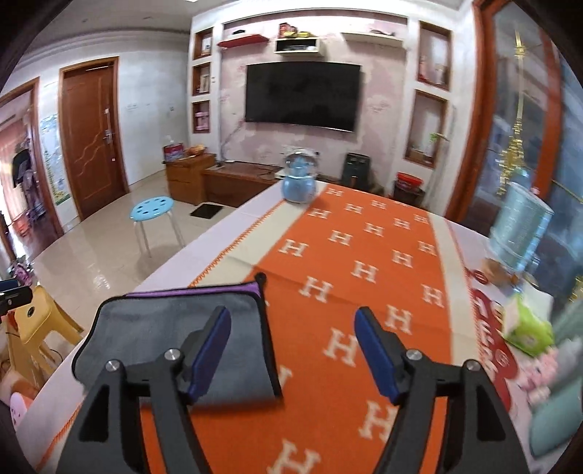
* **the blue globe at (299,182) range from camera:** 0.60 m
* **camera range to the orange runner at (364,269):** 0.42 m
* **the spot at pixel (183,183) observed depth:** 2.14 m
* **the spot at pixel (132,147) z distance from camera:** 2.43 m
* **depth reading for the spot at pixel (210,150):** 2.27 m
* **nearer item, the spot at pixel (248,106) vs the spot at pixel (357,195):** the spot at pixel (357,195)
